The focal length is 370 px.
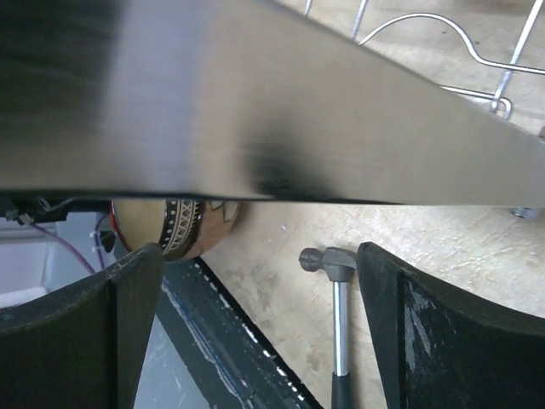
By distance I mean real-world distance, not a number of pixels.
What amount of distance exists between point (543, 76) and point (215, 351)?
0.344 metres

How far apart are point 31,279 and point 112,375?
96.6 centimetres

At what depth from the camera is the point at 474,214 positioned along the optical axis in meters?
0.201

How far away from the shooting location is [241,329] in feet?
1.135

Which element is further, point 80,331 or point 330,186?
point 80,331

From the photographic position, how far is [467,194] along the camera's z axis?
0.078 meters

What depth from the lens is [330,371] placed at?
0.272 m

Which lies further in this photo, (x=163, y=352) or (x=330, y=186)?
(x=163, y=352)

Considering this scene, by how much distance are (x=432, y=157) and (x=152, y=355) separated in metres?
0.494

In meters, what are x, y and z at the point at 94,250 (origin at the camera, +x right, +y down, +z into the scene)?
(-0.306, 0.078, 0.626)

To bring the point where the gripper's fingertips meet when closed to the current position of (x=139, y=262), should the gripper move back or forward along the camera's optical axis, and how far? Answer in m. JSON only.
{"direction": "back", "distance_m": 0.030}

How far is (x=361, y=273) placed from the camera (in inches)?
5.75

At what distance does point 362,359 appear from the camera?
25.2cm

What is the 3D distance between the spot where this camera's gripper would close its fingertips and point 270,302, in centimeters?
18.3

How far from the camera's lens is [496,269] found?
193 mm

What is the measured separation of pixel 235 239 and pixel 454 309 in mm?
284

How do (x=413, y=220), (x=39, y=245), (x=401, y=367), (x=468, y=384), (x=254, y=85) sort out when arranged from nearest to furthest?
(x=254, y=85) → (x=468, y=384) → (x=401, y=367) → (x=413, y=220) → (x=39, y=245)

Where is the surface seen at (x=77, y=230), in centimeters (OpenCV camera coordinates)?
(-37.0, 4.9, 69.1)

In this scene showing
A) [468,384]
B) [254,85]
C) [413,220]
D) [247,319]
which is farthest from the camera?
[247,319]

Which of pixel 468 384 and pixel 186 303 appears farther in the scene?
pixel 186 303

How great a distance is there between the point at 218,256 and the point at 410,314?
29.3cm

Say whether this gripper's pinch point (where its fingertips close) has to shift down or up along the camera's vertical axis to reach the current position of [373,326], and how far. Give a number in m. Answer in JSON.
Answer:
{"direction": "down", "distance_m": 0.025}

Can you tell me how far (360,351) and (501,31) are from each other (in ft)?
0.681

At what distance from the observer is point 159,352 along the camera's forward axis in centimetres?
46.0

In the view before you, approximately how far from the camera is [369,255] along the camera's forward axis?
136 millimetres

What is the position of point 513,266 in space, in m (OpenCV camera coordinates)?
(0.122, 0.031, 0.188)

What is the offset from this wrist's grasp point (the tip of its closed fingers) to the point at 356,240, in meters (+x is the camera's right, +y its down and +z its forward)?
(0.063, 0.007, 0.106)
